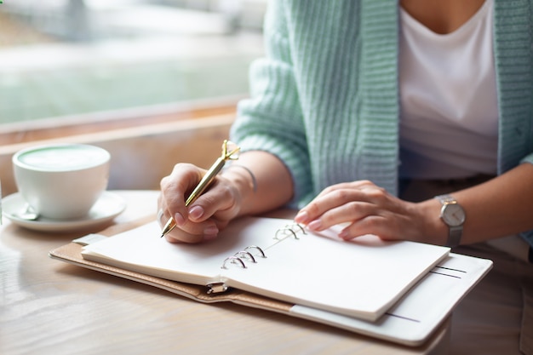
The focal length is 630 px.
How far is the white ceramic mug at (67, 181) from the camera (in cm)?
94.1
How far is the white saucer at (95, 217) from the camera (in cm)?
97.6
